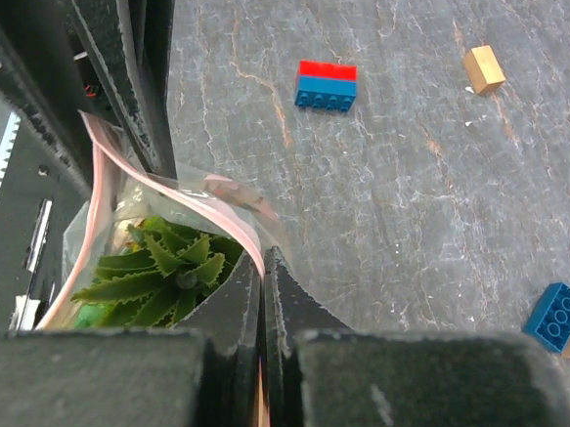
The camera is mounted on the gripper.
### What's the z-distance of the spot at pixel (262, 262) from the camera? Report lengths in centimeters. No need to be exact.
12 centimeters.

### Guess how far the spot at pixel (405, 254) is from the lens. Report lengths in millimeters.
449 millimeters.

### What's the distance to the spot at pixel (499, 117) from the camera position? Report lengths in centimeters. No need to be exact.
51 centimeters.

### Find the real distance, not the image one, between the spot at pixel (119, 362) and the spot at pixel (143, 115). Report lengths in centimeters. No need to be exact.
9 centimeters.

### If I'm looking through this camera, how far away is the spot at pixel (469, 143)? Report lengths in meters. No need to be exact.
0.50 meters.

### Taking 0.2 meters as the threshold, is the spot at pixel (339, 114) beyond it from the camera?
Yep.

